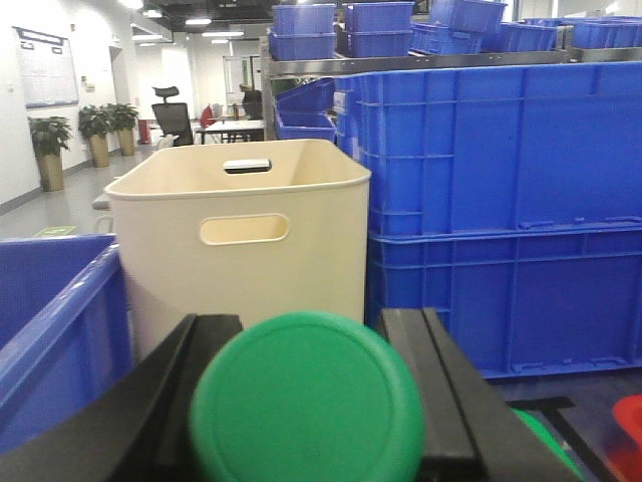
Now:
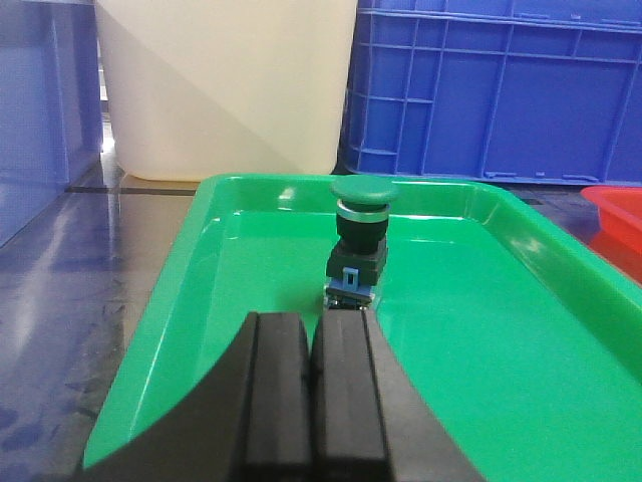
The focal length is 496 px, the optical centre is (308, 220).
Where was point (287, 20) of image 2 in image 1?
[303, 269]
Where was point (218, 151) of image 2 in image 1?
hidden
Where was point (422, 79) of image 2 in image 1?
[438, 291]
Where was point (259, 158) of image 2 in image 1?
hidden
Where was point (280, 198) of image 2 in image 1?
hidden
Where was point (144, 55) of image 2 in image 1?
[172, 316]
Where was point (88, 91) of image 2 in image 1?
[119, 339]
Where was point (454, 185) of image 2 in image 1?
hidden
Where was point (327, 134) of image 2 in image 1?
hidden
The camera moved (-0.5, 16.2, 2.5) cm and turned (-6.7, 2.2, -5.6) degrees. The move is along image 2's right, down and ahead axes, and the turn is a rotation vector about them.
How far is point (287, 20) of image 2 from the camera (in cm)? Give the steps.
Match in image 1: (303, 269)
Lens distortion: small
Without the rotation = (303, 269) rotated by (6.7, -2.2, 5.6) degrees = (282, 209)
Shift in y = 209 - 20 = 189 px
Pixels from centre = 209 - 220 = -11 px
Depth = (focal length * move down - pixels from centre * move ahead) / shift = (496 * 16.2 - (-11) * 2.5) / 189 = (8035.2 - (-27.5)) / 189 = 8062.7 / 189 = 42.7 cm
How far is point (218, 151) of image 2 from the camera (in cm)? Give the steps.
Match in image 1: hidden, so can't triangulate
Depth ≈ 47.1 cm
